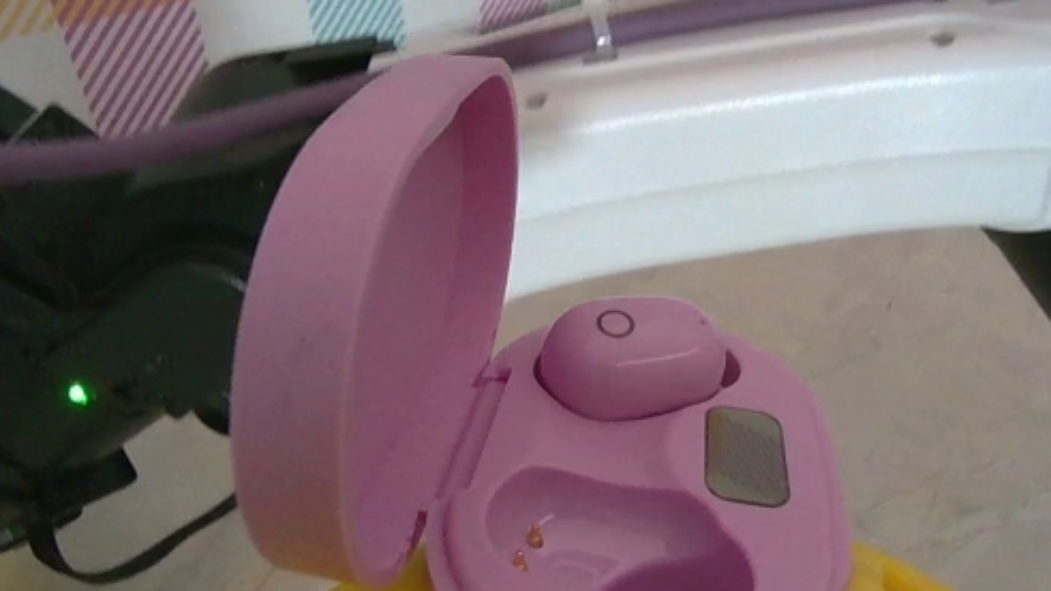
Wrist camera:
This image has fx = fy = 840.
Q: If I want to set a napkin beside the lid at (384, 165) on the side away from the small purple earbud at (621, 358), which side of the lid at (384, 165) is that in the image, left or right?
A: Left.
Q: From the camera's view, is the claim 'the small purple earbud at (621, 358) is not left of the lid at (384, 165)' mistaken?
A: No.
